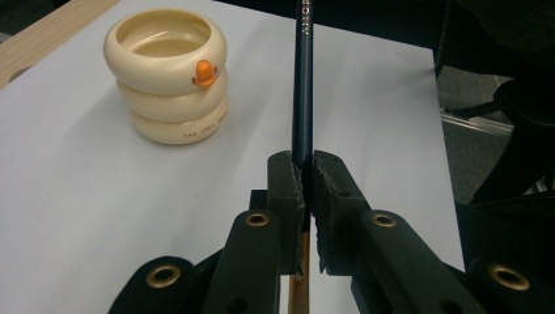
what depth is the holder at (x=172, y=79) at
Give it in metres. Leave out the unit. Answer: 0.224
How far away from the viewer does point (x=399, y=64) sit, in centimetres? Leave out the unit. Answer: 42.6
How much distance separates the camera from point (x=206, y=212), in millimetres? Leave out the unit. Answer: 253
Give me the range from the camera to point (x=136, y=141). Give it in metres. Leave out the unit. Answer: 0.289
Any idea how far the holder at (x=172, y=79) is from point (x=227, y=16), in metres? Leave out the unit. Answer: 0.278
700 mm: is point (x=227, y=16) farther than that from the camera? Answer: No.
